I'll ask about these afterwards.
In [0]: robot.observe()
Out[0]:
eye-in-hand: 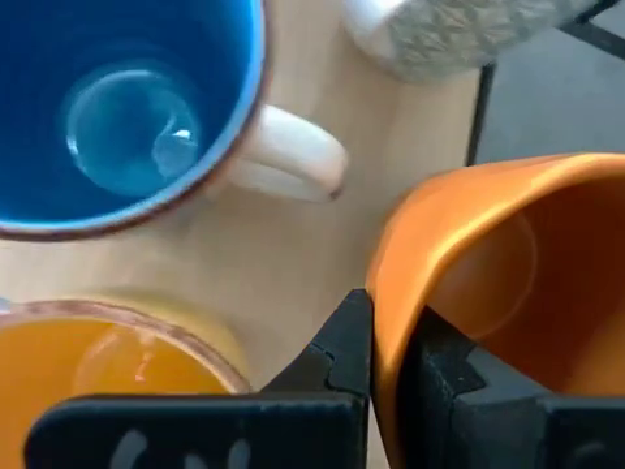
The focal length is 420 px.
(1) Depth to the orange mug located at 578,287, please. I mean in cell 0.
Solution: 13.3 cm
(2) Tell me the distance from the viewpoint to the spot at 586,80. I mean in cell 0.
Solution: 103.8 cm
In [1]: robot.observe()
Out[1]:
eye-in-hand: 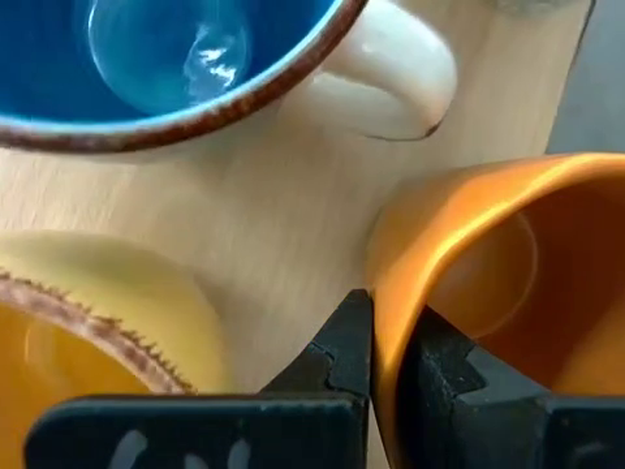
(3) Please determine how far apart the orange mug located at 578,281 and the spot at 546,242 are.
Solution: 1.8 cm
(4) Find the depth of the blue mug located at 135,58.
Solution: 14.7 cm
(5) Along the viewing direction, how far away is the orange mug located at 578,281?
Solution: 13.4 cm
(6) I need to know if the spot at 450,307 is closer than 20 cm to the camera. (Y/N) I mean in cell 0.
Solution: Y
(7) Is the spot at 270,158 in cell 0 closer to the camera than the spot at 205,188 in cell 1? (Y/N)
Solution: Y
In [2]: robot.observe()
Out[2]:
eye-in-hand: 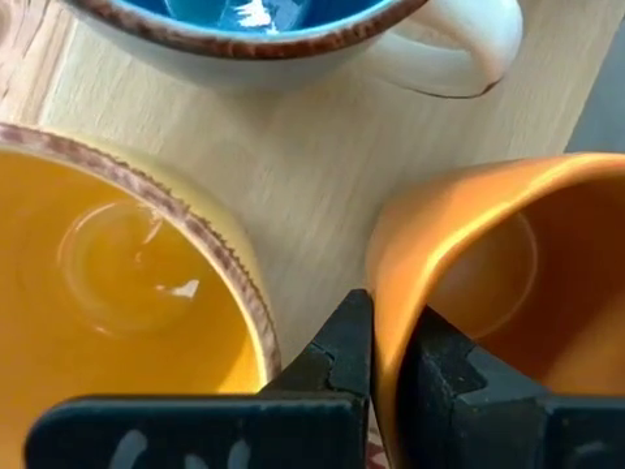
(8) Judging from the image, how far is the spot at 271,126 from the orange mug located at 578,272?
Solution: 12.3 cm
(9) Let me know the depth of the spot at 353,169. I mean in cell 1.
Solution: 16.9 cm
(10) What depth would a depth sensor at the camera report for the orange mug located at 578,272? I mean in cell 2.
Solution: 13.5 cm
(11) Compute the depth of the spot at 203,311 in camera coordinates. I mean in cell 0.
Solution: 19.2 cm
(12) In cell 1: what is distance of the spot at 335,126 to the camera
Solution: 16.5 cm
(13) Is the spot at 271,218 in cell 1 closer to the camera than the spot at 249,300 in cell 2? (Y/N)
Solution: N
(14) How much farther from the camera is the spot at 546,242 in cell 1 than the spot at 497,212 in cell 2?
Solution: 7.5 cm
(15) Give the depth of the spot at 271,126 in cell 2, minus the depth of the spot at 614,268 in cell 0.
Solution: 4.6 cm
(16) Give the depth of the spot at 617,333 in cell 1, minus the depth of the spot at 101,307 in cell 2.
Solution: -4.8 cm
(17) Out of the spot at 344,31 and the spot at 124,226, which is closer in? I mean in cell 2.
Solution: The spot at 344,31
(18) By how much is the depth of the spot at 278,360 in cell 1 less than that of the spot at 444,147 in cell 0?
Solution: 4.6 cm
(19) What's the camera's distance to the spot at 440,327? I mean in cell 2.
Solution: 8.0 cm
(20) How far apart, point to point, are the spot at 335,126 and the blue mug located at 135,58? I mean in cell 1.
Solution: 7.3 cm
